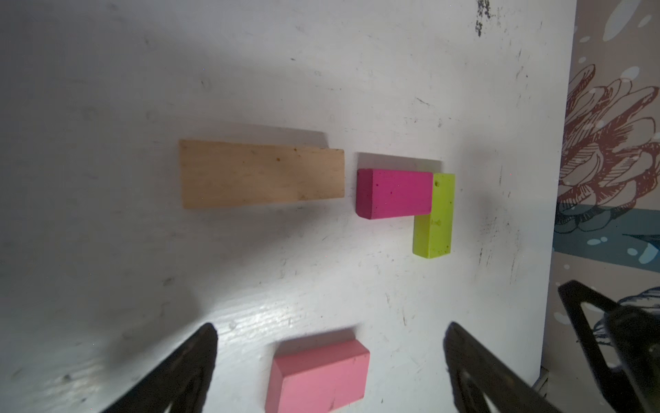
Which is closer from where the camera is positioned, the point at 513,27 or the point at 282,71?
the point at 282,71

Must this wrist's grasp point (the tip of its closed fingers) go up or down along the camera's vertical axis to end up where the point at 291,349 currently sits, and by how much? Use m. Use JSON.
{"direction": "down", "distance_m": 0.029}

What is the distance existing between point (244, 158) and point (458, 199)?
0.199 meters

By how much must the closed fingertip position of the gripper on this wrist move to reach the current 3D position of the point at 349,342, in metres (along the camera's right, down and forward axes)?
(0.014, 0.036, 0.058)

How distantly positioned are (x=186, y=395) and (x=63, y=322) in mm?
50

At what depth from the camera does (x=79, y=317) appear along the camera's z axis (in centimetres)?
8.4

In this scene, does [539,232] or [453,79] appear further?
[539,232]

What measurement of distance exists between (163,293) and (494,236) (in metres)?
0.312

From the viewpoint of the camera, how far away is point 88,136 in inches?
3.20

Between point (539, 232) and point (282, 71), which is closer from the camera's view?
point (282, 71)

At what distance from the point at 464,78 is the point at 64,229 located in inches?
10.72

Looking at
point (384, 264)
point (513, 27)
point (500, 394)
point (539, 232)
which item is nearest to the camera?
point (500, 394)

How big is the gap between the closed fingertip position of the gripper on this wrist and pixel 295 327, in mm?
47

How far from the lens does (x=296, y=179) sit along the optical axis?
0.111 meters

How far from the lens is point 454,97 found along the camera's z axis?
20.0cm

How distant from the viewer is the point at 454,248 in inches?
8.73

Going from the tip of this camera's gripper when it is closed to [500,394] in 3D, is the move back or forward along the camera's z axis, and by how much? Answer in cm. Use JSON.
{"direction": "back", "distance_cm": 3.0}

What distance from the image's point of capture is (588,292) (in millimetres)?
183

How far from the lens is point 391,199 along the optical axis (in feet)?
0.478

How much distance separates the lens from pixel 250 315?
11.9 cm

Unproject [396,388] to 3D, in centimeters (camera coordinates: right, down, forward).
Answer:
(5.6, 14.3, 19.0)

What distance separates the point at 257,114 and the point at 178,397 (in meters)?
0.107

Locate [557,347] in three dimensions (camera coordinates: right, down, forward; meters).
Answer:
(0.430, 0.256, 0.435)

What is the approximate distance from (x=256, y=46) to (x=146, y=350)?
134 millimetres

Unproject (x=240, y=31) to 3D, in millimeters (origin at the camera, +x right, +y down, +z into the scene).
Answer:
(-40, -72, 105)

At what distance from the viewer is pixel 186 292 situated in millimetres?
102

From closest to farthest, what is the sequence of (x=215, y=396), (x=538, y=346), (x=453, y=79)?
1. (x=215, y=396)
2. (x=453, y=79)
3. (x=538, y=346)
